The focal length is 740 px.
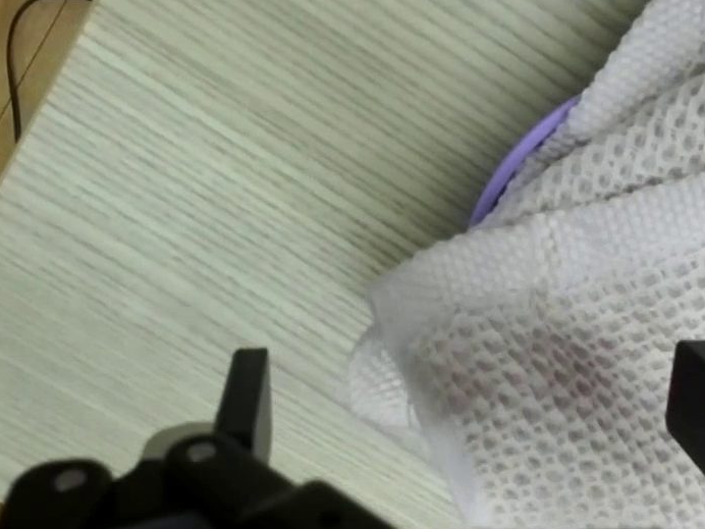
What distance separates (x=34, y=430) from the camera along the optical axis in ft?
0.827

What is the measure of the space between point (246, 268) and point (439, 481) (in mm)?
104

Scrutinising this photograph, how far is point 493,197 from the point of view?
20.6 cm

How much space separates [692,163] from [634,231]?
0.072 ft

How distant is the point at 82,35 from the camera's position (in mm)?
216

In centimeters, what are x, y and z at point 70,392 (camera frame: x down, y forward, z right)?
(4.4, 24.9, -9.6)

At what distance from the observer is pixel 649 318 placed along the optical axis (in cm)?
18.8

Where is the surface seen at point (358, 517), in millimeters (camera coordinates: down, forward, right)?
(31, 89, 1)

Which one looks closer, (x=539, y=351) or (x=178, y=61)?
(x=539, y=351)

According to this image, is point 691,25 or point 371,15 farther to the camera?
point 371,15

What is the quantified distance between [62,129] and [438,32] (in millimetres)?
116

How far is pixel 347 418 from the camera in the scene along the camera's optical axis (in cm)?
25.6

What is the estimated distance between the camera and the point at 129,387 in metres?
0.249

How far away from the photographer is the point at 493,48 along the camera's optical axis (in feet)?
0.732

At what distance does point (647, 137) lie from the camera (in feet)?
0.615

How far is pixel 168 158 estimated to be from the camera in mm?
228

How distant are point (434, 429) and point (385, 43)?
0.372 ft

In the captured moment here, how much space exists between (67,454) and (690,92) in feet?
0.732

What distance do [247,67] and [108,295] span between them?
85 mm

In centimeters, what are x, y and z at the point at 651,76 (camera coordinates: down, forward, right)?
(-4.8, 19.5, 7.7)

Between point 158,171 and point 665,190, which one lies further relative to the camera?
point 158,171
